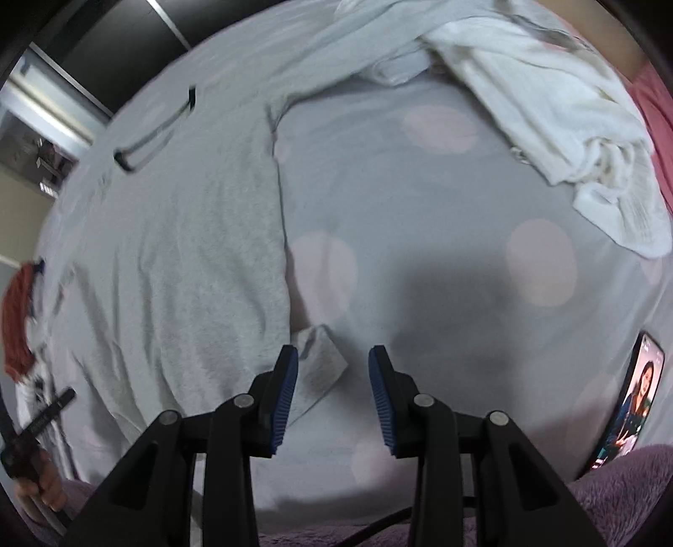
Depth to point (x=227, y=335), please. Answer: Approximately 19.4 cm.
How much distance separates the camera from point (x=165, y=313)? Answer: Approximately 21.8 cm.
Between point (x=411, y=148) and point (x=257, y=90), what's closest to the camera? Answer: Point (x=411, y=148).
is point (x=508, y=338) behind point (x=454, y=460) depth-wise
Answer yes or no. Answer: Yes.
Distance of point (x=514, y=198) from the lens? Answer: Approximately 15.9 cm.
